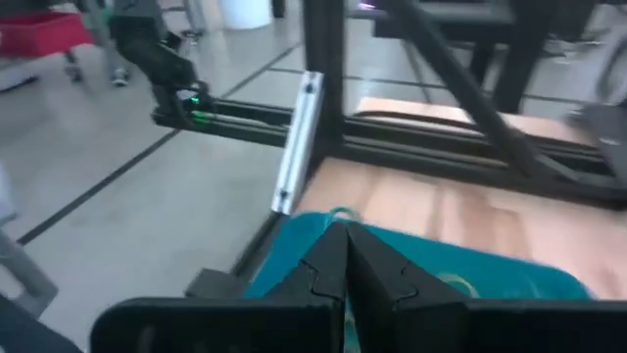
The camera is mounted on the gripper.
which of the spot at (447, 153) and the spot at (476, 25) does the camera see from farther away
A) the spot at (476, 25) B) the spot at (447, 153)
A)
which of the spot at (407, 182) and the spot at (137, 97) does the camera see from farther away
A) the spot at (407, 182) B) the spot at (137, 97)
B)
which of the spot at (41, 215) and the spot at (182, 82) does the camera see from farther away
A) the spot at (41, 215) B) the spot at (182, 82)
A)
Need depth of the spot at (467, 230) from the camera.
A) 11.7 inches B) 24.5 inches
A)
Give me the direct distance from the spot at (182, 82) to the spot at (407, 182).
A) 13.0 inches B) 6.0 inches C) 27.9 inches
A)
